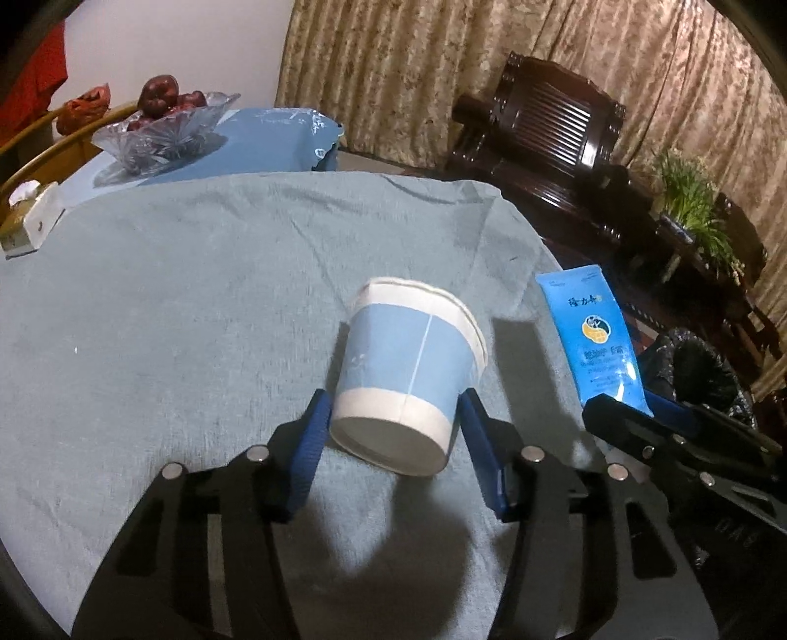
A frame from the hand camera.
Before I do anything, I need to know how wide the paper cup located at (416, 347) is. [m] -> Approximately 0.049 metres
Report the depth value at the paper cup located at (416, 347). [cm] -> Approximately 11.8 centimetres
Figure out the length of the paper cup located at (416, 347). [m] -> Approximately 0.083 metres
